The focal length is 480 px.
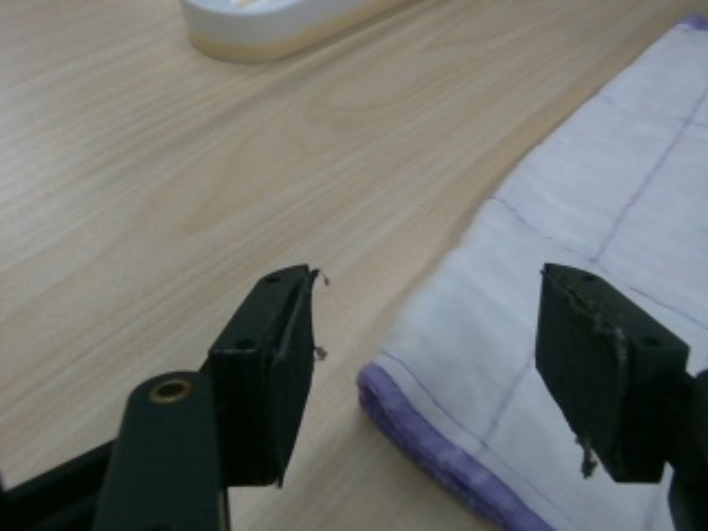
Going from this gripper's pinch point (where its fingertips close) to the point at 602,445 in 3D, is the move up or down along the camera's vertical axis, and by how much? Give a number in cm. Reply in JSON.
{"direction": "down", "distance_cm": 2.1}

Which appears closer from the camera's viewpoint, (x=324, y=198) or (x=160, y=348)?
(x=160, y=348)

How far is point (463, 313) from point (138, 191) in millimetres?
129

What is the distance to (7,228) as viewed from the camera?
0.175 metres

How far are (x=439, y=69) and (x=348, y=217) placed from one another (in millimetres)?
110

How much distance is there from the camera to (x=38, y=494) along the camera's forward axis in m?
0.062

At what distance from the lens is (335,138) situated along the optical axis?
20.8 centimetres

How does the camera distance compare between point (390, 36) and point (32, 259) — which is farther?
point (390, 36)

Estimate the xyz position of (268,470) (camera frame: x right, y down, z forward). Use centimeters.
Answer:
(-1.3, 3.1, 7.3)

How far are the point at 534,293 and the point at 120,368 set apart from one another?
0.130m

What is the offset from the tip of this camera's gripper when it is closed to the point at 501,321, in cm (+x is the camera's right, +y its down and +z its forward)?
(2.8, 1.0, 3.5)

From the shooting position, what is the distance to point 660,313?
15.0 centimetres

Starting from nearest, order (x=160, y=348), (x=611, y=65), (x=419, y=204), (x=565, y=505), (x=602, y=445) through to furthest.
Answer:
(x=602, y=445)
(x=565, y=505)
(x=160, y=348)
(x=419, y=204)
(x=611, y=65)

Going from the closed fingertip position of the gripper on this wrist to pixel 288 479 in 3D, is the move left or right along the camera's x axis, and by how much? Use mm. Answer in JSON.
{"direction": "left", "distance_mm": 35}

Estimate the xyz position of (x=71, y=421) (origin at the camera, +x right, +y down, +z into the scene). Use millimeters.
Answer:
(-77, 43, 136)

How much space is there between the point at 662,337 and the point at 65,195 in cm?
19.5

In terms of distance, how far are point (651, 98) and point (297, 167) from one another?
16.5 cm

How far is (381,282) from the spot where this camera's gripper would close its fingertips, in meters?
0.054

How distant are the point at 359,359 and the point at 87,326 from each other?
84mm

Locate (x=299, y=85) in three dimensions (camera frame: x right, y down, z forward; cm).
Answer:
(-2.5, -8.5, 23.0)

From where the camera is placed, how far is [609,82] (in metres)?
0.222

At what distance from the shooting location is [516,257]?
16.2 centimetres

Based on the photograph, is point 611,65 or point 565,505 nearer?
point 565,505

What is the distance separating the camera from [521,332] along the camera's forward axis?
14.6cm

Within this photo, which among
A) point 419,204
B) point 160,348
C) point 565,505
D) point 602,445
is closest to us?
point 602,445

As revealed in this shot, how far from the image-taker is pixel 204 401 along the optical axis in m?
0.065

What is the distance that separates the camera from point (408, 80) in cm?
23.5
